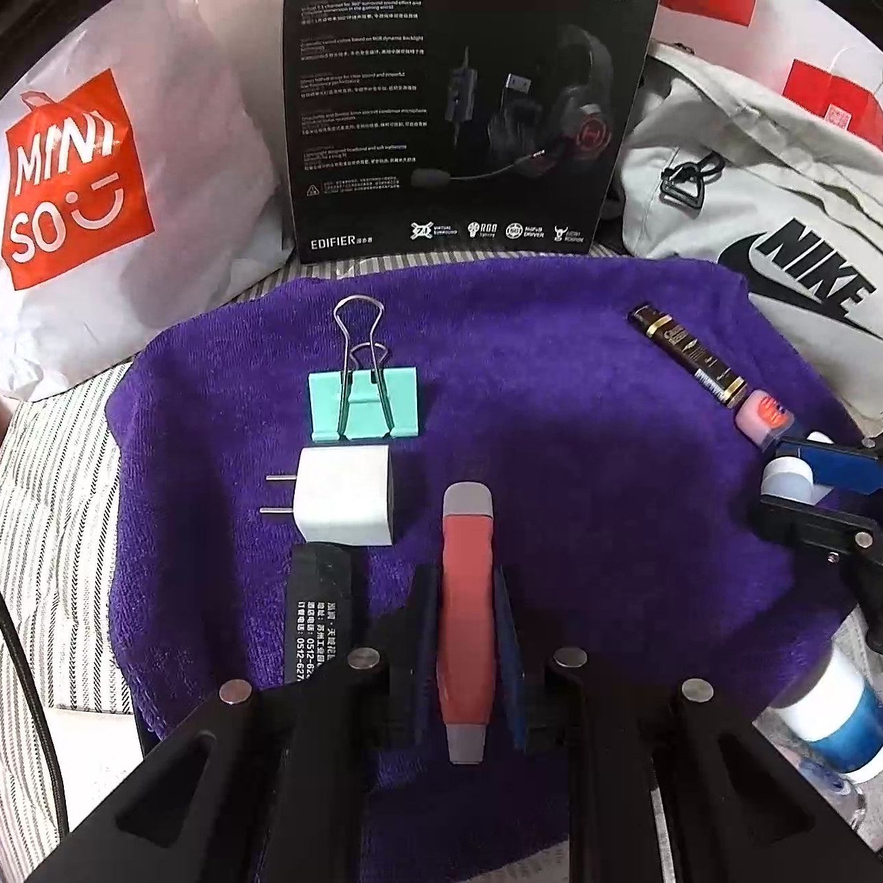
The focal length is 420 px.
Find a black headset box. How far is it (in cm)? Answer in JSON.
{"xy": [463, 121], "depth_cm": 17.7}
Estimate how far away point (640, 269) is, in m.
0.209
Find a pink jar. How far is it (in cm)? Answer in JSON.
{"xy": [765, 417], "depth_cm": 16.8}
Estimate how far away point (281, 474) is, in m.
0.148
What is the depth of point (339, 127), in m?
0.164
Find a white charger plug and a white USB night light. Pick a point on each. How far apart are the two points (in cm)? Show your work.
White charger plug: at (345, 496), depth ~ 11.8 cm
White USB night light: at (786, 476), depth ~ 12.5 cm
Offset in the image plane ~ 15.8 cm
Depth offset = 12.5 - 11.8 = 0.7 cm
Straight-line distance = sqrt(offset in the image plane**2 + depth offset**2) = sqrt(15.8**2 + 0.7**2) = 15.8 cm
